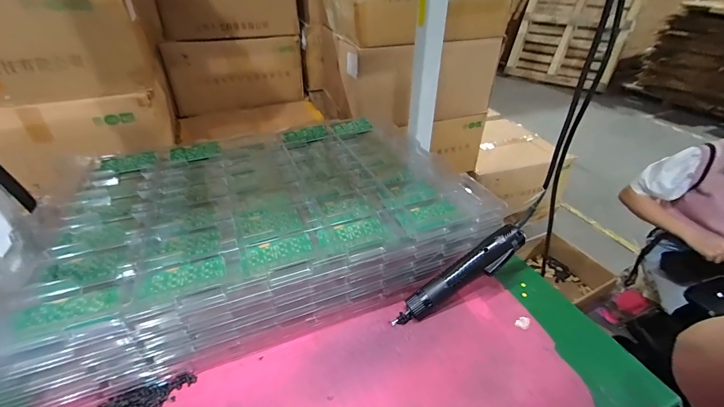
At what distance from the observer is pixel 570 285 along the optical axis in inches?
58.39

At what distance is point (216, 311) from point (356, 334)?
18.2 cm

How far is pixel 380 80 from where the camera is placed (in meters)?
1.13

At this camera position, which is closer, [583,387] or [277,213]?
[583,387]

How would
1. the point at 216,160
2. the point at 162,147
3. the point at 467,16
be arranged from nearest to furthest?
the point at 216,160
the point at 162,147
the point at 467,16

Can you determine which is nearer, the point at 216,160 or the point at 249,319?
the point at 249,319

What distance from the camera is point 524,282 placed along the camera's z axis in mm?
544

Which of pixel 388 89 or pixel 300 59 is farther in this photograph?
pixel 300 59

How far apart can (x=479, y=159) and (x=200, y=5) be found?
1464 mm

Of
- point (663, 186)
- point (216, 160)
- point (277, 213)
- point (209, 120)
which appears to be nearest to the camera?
point (277, 213)

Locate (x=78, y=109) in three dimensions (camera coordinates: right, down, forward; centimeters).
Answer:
(-69.2, -23.0, 82.4)

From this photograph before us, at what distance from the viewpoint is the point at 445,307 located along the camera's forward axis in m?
0.50

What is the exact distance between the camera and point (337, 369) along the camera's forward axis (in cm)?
42.2

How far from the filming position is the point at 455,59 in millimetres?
1412

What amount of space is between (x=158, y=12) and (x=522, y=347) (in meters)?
1.57

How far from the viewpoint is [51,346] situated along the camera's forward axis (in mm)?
333

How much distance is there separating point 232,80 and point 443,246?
1.28 m

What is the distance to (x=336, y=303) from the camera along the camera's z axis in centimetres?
46.6

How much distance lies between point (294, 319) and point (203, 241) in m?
0.17

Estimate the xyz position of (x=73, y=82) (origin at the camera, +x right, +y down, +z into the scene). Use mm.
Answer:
(-693, -291, 810)

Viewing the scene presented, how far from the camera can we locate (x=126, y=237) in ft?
1.54

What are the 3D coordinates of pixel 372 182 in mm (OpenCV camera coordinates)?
(19, -38, 600)

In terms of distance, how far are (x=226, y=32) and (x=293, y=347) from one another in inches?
55.93
